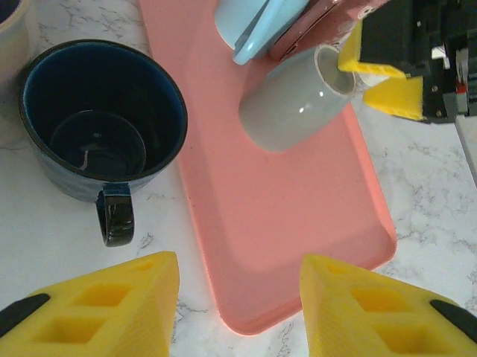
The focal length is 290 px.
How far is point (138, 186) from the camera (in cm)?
18.8
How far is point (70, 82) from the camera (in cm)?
18.4
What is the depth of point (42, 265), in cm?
19.9
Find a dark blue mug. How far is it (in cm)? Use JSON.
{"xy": [103, 111], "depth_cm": 23.6}
